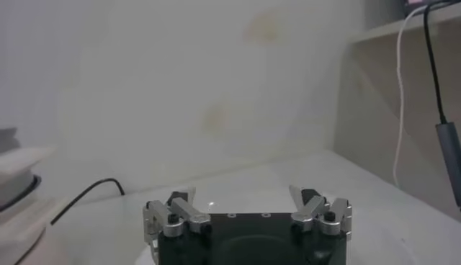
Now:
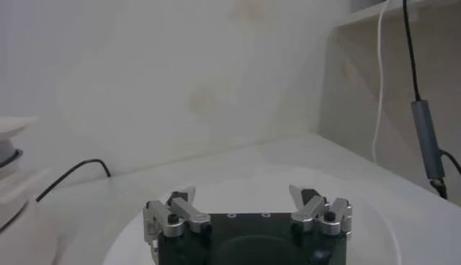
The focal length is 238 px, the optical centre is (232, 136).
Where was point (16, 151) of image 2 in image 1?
[35, 178]
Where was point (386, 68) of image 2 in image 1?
[405, 84]
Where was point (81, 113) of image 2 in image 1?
[97, 133]
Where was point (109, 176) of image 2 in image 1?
[123, 194]
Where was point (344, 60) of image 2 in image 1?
[361, 77]
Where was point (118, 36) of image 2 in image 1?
[134, 58]
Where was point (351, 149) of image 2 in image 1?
[370, 167]
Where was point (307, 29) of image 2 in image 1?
[322, 47]
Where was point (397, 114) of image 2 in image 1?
[419, 131]
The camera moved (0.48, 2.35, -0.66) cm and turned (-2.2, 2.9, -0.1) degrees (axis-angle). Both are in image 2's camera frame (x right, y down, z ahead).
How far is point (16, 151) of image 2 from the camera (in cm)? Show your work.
Match in image 1: (35, 178)
Lens distortion: small
With the camera's turn undone = (35, 178) rotated by (2.2, -2.9, 0.1) degrees = (15, 170)
Shift in y = 170 - 151 = 19 px
Pixels from centre = 170 - 136 = 34 px
Depth = (focal length * move down - pixels from centre * move ahead) / shift = (238 * 2.35 - 34 * (-0.66)) / 19 = (559.3 - (-22.44)) / 19 = 581.74 / 19 = 30.6 cm
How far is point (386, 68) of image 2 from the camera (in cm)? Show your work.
Match in image 1: (405, 84)
Lens distortion: small
With the camera's turn undone = (405, 84) rotated by (2.2, -2.9, 0.1) degrees = (389, 77)
Shift in y = 77 - 68 = 9 px, too small to triangulate
Depth by eye ≈ 61.8 cm
